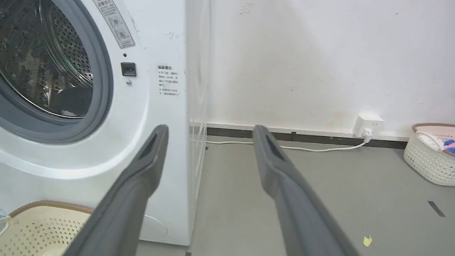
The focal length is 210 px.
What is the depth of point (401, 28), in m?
0.708
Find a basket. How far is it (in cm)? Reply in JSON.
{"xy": [38, 233], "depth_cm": 50.6}
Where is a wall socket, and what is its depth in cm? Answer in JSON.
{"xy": [368, 124], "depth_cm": 86.3}
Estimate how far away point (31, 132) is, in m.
0.425
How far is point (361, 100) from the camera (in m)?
0.845
